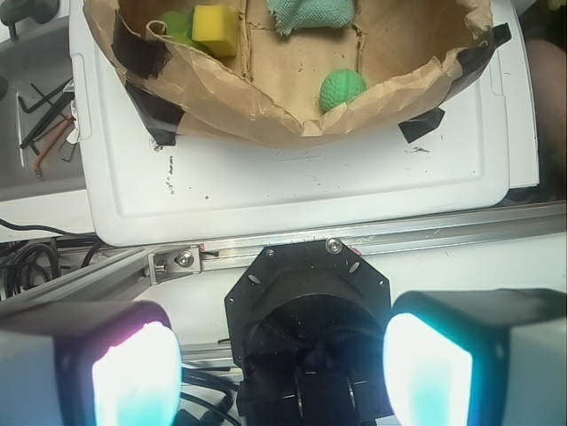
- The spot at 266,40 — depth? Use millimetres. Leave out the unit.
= 261
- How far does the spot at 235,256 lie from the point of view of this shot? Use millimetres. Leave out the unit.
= 284
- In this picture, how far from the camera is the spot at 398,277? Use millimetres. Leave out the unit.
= 279
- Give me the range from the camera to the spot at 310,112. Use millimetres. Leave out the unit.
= 261
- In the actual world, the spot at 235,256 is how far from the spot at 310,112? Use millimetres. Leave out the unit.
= 151
